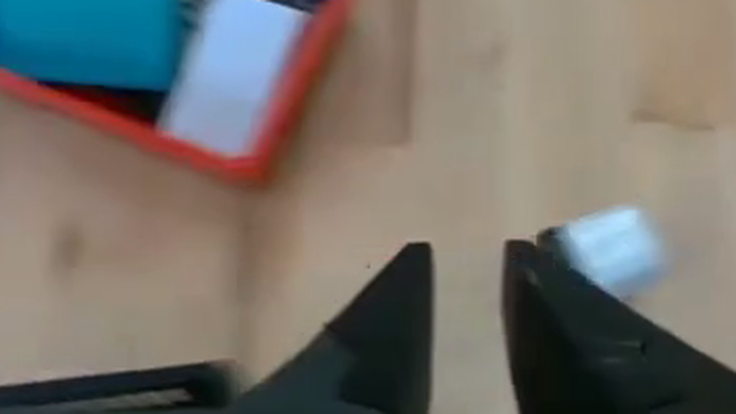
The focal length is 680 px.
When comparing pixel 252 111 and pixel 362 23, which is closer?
pixel 252 111

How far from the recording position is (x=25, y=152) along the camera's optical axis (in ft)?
0.895

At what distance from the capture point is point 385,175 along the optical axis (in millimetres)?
264

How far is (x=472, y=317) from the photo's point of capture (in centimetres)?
24.5

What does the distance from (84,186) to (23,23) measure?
6.4 centimetres

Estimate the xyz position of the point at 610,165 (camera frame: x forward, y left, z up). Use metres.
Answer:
(0.262, -0.097, 0.017)

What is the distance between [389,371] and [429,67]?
22.7 cm

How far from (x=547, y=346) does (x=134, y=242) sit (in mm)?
209

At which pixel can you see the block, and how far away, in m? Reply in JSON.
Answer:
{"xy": [610, 246], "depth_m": 0.222}

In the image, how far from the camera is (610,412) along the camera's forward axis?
64 millimetres

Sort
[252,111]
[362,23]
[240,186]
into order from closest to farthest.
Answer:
[252,111] → [240,186] → [362,23]

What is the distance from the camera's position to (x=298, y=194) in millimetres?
263

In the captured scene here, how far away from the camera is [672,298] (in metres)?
0.244

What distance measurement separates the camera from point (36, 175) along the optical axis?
0.885 ft

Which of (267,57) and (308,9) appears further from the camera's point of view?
(308,9)

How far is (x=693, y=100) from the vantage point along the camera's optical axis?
0.270 metres

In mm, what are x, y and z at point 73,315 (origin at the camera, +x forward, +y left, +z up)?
(252, 105, -38)

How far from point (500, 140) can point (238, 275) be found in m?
0.114
